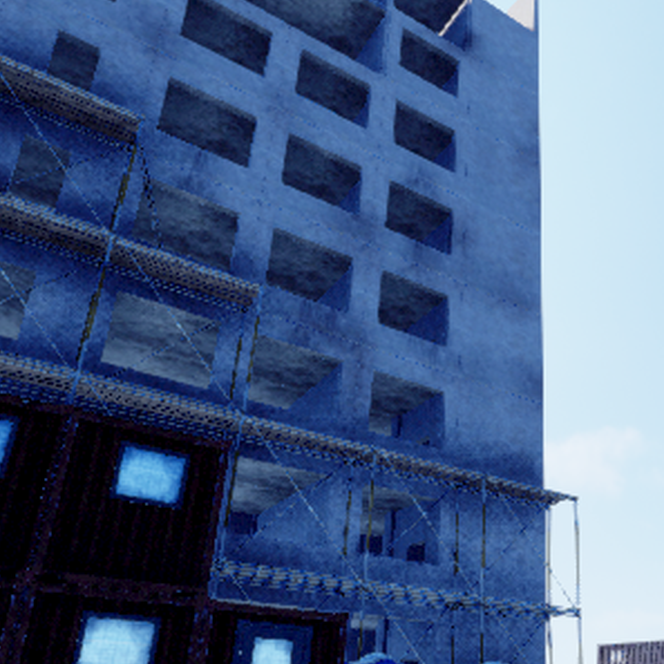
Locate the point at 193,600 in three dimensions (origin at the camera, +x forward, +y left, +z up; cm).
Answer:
(1124, 209, -422)

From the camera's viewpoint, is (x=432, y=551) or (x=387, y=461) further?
(x=432, y=551)

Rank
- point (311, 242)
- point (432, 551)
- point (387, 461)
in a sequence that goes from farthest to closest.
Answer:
point (311, 242) → point (432, 551) → point (387, 461)

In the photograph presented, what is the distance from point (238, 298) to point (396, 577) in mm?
9748

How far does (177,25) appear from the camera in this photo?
1048 inches

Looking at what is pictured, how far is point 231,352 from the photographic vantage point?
2239 centimetres

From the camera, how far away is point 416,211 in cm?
3025

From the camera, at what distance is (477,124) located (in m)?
31.8

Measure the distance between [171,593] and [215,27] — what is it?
23595 mm

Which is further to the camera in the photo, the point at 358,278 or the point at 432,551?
the point at 358,278

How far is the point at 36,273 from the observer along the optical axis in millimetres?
21008

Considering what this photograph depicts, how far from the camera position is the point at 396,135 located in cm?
3242

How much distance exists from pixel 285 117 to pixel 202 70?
115 inches

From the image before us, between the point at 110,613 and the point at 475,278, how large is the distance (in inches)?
806

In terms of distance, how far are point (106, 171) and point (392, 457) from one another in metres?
11.7

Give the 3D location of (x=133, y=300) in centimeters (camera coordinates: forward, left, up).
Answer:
(2313, 566, 73)

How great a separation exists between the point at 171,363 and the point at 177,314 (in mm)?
4654

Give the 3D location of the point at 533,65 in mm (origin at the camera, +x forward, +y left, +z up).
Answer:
(35465, -9988, 12667)

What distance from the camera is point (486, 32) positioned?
3468 cm

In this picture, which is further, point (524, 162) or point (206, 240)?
point (524, 162)

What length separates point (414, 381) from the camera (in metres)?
24.8

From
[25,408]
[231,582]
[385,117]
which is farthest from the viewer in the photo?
[385,117]

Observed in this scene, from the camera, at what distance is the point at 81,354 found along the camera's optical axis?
61.4 feet
